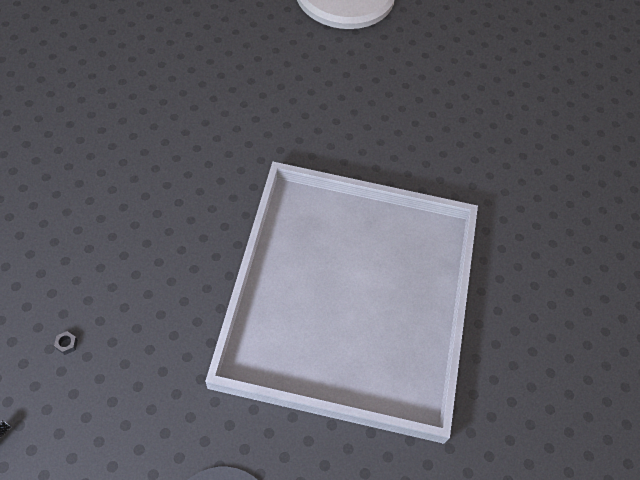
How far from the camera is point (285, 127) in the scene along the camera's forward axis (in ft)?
2.356

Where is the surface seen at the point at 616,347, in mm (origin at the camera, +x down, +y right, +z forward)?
(97, 267, 623)

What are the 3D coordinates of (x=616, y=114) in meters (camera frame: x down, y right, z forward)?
(-0.137, 0.324, 0.756)

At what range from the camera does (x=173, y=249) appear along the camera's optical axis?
2.106 feet

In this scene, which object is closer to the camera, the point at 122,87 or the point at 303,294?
the point at 303,294

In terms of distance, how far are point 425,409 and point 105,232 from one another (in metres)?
0.332

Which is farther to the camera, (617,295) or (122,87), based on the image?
(122,87)

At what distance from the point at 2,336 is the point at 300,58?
0.416 metres

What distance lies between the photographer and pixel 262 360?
59.3 cm

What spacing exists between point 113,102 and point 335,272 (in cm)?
29.8

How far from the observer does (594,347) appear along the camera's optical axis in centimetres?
62.2

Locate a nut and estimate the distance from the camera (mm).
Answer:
(61, 339), 589 mm

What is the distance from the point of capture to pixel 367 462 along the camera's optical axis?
56.0 cm

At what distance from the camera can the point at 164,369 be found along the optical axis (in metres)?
0.587

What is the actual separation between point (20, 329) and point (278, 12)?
0.447 metres

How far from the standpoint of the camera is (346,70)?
0.761m

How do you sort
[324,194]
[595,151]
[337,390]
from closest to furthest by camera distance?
[337,390], [324,194], [595,151]

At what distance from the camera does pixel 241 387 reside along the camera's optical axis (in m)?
0.562
